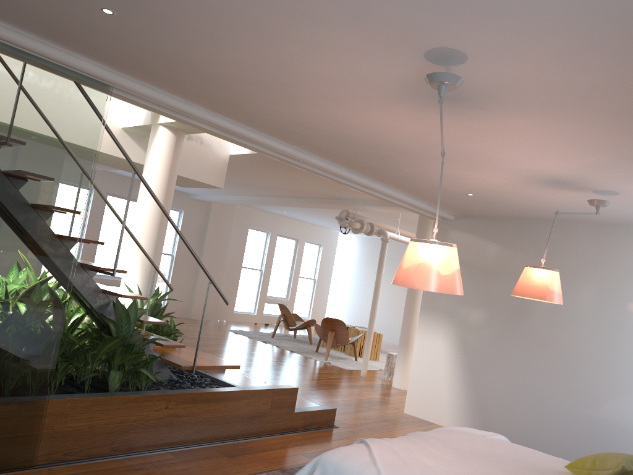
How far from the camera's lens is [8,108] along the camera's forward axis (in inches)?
114

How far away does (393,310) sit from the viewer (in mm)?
14849

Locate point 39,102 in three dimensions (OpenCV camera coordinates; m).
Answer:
(-1.52, -0.74, 3.02)

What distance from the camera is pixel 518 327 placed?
5643 mm

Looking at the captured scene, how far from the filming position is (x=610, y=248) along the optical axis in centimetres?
520

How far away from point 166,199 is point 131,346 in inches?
75.9

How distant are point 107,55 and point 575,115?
245cm

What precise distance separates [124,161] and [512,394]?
4791mm

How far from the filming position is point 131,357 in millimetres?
3701

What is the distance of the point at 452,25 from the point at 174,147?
3862 mm

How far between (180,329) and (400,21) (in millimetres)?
8937

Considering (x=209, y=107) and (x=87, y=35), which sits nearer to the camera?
(x=87, y=35)

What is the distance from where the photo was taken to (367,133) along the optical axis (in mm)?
3622

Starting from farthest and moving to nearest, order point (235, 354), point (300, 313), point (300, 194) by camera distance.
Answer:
point (300, 313) > point (300, 194) > point (235, 354)

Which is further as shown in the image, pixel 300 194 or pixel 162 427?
pixel 300 194

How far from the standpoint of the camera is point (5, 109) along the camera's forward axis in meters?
2.90

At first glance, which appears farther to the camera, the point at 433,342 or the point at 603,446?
the point at 433,342

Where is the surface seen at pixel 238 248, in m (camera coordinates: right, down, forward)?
(-1.88, 0.28, 13.26)

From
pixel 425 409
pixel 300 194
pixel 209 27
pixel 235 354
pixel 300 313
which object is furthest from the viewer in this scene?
pixel 300 313

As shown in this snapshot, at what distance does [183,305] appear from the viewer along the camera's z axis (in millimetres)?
12220

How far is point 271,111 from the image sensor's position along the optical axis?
348 cm

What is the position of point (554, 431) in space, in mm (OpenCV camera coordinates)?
(2283, 1857, 5252)

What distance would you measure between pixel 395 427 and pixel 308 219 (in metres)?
8.65
